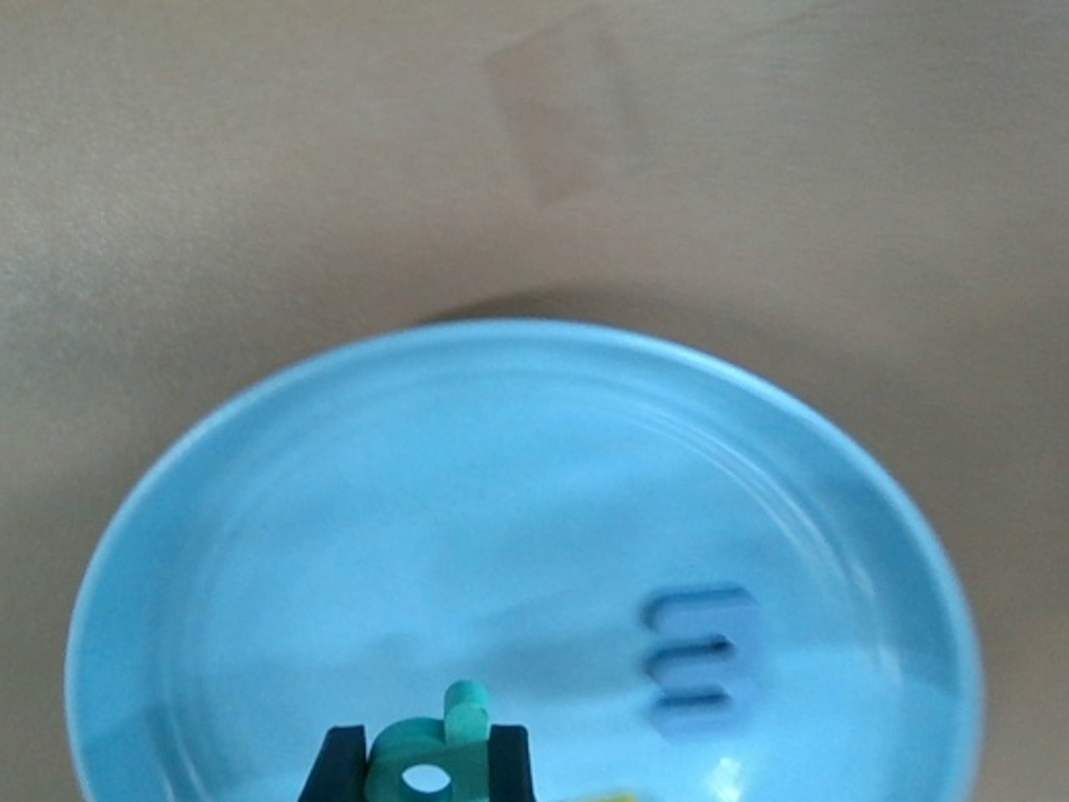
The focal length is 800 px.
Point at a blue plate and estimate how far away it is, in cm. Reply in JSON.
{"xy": [586, 521], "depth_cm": 17.6}
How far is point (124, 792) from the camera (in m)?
0.187
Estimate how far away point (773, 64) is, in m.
0.148
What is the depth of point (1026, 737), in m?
0.198
